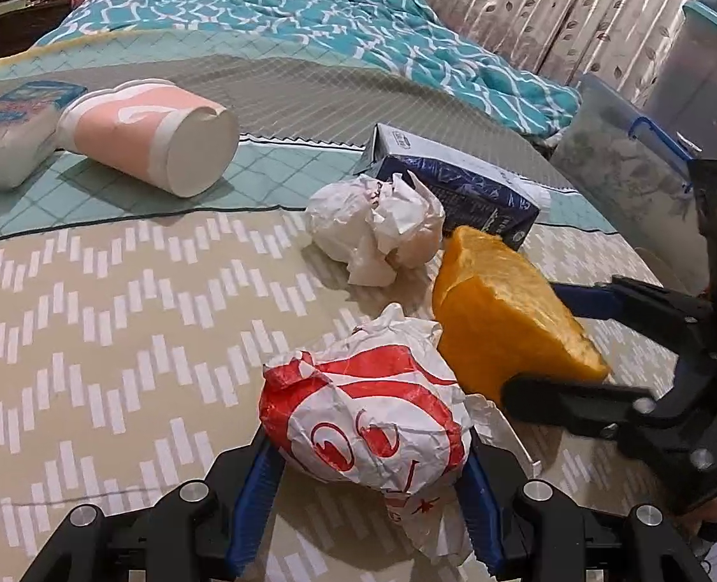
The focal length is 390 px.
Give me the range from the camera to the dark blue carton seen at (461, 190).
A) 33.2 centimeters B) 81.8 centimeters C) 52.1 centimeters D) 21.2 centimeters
D) 21.2 centimeters
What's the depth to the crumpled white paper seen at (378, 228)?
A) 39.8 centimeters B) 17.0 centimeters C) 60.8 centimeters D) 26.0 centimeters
B) 17.0 centimeters
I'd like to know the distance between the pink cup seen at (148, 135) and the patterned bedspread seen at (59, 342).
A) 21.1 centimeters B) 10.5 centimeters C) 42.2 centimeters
B) 10.5 centimeters
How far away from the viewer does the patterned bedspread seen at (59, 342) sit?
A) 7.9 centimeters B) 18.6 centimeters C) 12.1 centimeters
C) 12.1 centimeters
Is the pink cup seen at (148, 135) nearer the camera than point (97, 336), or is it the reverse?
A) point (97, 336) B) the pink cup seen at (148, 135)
A) point (97, 336)
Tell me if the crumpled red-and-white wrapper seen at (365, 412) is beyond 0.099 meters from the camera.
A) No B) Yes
A) No
